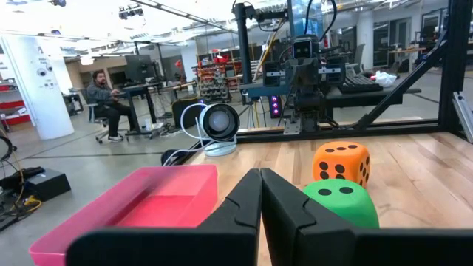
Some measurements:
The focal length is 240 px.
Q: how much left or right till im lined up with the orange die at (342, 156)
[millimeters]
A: Estimate: 164 millimeters right.
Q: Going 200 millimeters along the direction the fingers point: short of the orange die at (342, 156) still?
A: Yep.
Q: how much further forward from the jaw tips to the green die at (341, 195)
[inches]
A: Something like 6.1 inches.
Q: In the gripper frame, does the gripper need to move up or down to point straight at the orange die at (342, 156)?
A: It's down.
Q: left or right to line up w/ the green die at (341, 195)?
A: Right, judging by the image.
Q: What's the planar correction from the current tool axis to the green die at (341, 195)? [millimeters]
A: Move 116 millimeters right and 115 millimeters down.
